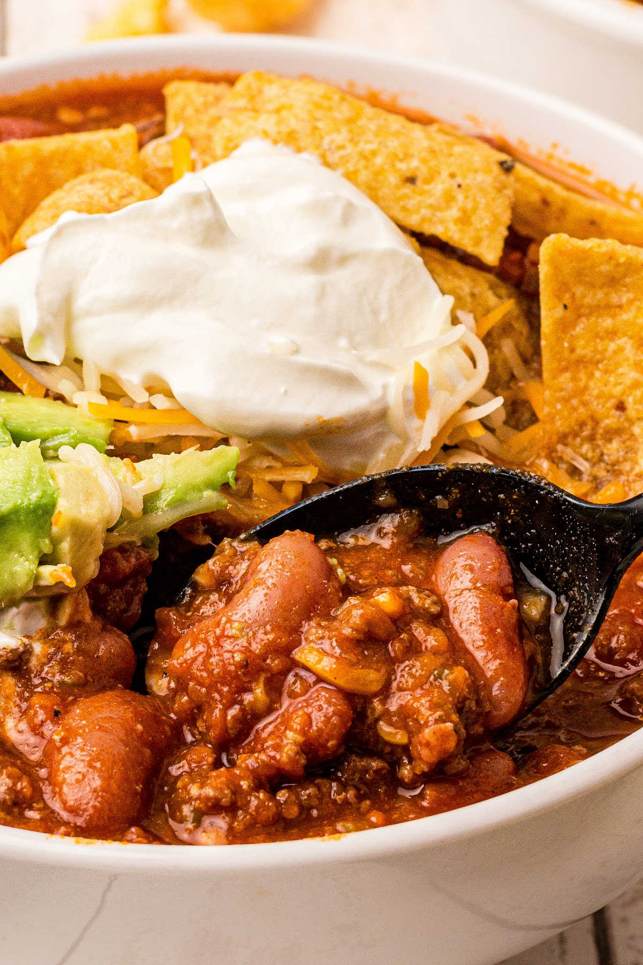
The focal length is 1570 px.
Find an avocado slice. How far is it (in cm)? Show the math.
Position in the image: (177, 489)
Edge pixels: (110, 533), (238, 451)
Size in the image = √((238 − 110)² + (533 − 451)²) = 152 px
Physical size ≈ 1.8 cm
Distance = focal length × physical size ÷ size in the image = 1570 × 1.8 ÷ 152 = 18.6 cm
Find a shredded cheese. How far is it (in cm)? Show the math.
Position in the image: (142, 414)
Edge pixels: (88, 408), (201, 423)
Size in the image = √((201 − 88)² + (423 − 408)²) = 114 px
Physical size ≈ 1.4 cm
Distance = focal length × physical size ÷ size in the image = 1570 × 1.4 ÷ 114 = 19.3 cm
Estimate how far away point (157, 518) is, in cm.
18.1
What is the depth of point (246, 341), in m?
0.20
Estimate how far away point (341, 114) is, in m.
0.23
